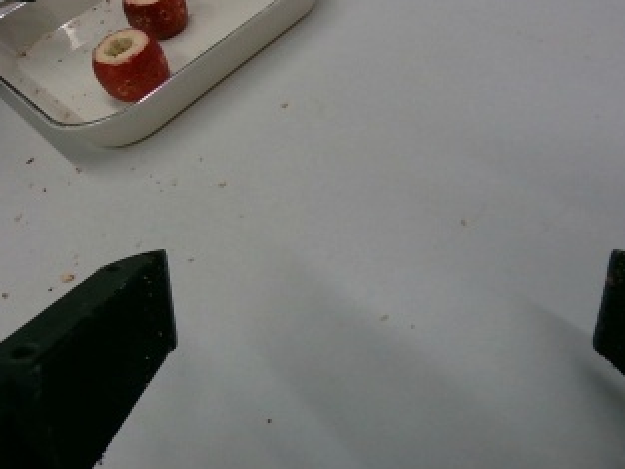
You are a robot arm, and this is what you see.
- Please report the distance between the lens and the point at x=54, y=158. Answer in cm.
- Maybe 19.6 centimeters.
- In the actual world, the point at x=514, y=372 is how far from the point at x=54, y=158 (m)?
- Looks like 0.198 meters.
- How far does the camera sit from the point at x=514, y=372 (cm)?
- Its depth is about 10.2 centimeters.
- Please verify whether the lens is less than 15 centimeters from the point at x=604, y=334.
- Yes.
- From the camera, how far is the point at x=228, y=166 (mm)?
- 167 millimeters from the camera.
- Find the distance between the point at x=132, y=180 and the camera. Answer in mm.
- I'd say 175 millimeters.
